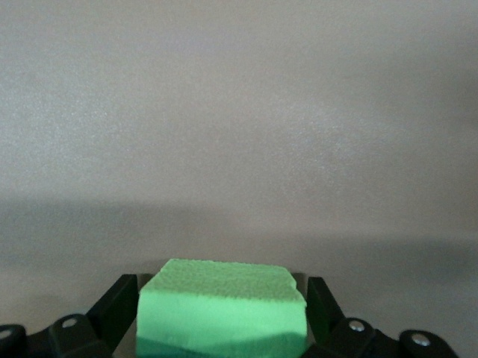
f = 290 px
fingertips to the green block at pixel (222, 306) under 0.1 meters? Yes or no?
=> yes
